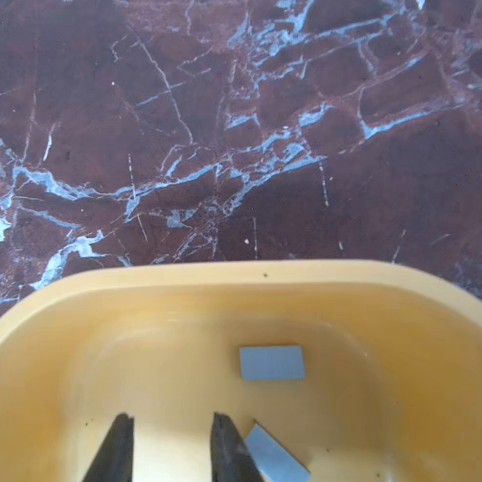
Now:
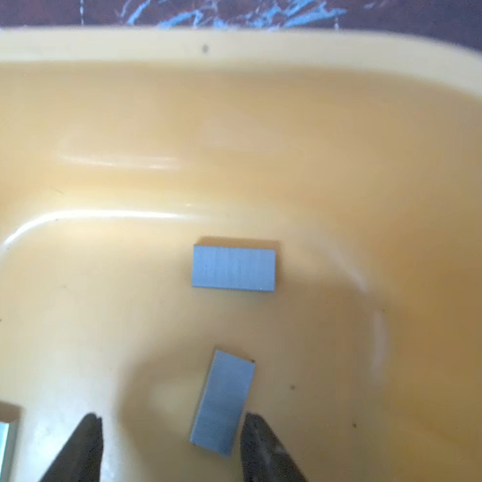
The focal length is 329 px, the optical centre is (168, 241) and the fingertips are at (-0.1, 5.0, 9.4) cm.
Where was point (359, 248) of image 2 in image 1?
[363, 337]
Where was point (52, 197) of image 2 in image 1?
[127, 321]
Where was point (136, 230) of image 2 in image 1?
[192, 338]
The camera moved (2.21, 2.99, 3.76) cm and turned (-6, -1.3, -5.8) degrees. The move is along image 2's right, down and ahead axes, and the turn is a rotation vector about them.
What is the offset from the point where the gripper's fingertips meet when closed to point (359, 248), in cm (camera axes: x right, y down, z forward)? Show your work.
In image 1: (363, 337)
Lens distortion: small, but non-square pixels can throw off triangulation
Depth ~ 10.0 cm
Right of the camera = (x - centre x) * depth / focal length = (359 - 168) * 10.0 / 329 = 5.8 cm
Down from the camera = (y - centre y) * depth / focal length = (248 - 241) * 10.0 / 329 = 0.2 cm
Offset = (right, down, depth) - fingertips = (5.8, 0.2, 10.0) - (-0.1, 5.0, 9.4) = (5.9, -4.8, 0.6) cm
Between the fingers? no
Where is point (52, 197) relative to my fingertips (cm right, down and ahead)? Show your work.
In image 1: (127, 321)
Lens distortion: small, but non-square pixels can throw off triangulation
Depth ~ 11.2 cm
Right of the camera = (x - centre x) * depth / focal length = (52 - 168) * 11.2 / 329 = -3.9 cm
Down from the camera = (y - centre y) * depth / focal length = (197 - 241) * 11.2 / 329 = -1.5 cm
Offset = (right, down, depth) - fingertips = (-3.9, -1.5, 11.2) - (-0.1, 5.0, 9.4) = (-3.8, -6.5, 1.8) cm
Between the fingers? no
